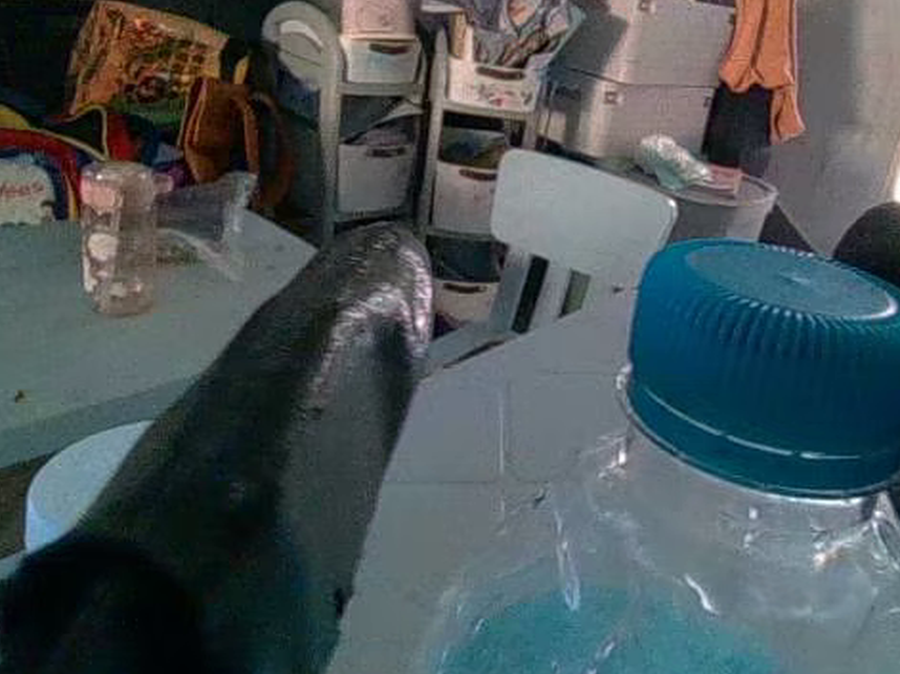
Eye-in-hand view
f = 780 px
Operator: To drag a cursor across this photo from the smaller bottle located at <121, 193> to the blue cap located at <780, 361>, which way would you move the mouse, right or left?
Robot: Right.
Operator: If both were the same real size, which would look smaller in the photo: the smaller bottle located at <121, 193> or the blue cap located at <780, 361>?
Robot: The smaller bottle.
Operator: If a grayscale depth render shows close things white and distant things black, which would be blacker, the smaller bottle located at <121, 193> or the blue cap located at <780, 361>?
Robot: The smaller bottle.
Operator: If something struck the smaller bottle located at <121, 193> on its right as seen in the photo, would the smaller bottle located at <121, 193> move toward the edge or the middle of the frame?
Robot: The edge.
